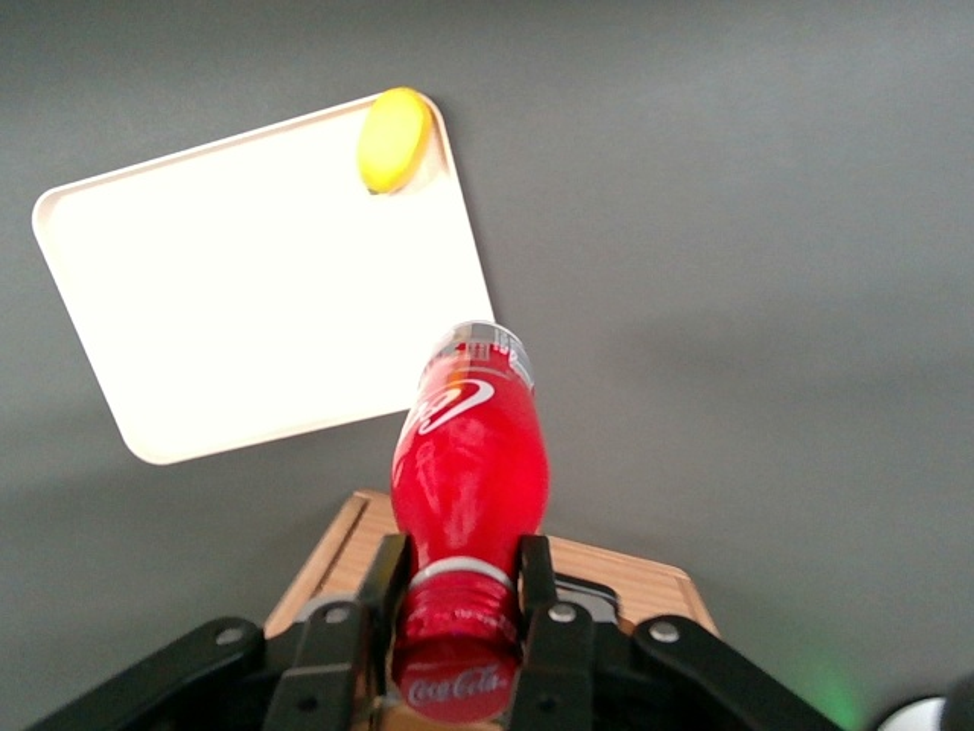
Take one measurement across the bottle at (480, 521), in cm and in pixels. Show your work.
Actual span: about 3.9 cm
Endpoints: (397, 521), (541, 521)
Span in the image = 541 - 397 = 144 px
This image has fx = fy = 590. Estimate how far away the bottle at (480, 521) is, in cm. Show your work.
Distance from the camera = focal length * actual span / span in the image = 590 * 3.9 / 144 = 16.0 cm
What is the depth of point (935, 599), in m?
0.586
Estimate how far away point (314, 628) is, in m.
0.105
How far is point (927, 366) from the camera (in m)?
0.529
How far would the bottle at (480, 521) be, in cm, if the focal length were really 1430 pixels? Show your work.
Distance from the camera = focal length * actual span / span in the image = 1430 * 3.9 / 144 = 38.7 cm
